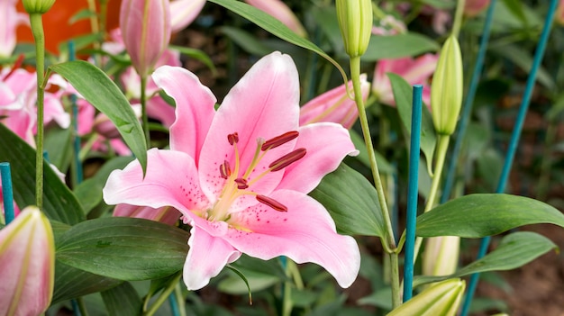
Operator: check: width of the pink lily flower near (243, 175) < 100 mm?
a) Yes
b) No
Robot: b
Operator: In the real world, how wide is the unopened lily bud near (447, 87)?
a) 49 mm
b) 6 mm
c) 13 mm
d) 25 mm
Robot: d
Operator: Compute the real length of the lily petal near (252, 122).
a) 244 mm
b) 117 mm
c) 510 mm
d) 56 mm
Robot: b
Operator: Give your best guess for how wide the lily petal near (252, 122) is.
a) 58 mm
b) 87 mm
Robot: a
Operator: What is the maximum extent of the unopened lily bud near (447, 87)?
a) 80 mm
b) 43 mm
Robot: a
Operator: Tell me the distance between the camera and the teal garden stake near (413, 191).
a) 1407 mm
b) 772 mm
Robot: b
